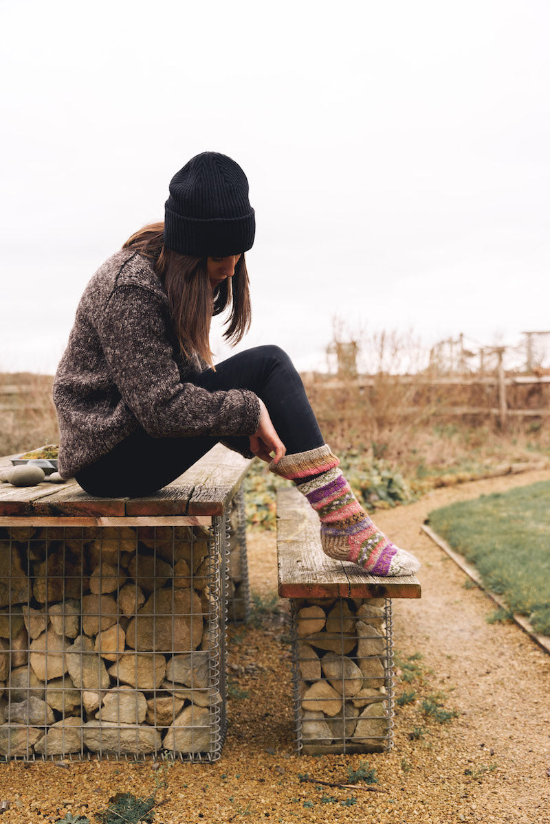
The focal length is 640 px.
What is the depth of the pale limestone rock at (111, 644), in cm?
206.6
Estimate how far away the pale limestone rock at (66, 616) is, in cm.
209.4
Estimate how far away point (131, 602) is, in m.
2.086
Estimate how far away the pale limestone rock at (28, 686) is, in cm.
209.8
